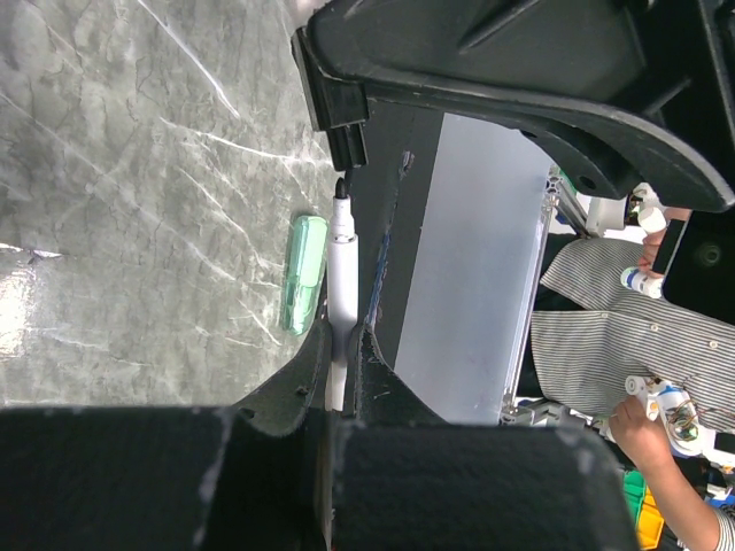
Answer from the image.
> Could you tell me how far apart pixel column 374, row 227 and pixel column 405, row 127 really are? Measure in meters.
My estimate is 0.095 m.
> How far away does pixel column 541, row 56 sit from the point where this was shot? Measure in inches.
I'd say 4.2 in.
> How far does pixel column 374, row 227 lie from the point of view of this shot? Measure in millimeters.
Close to 384 mm.
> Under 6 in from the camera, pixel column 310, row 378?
Yes
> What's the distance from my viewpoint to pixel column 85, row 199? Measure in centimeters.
Estimated at 20.6 cm.
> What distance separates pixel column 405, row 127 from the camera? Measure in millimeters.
The depth is 398 mm.
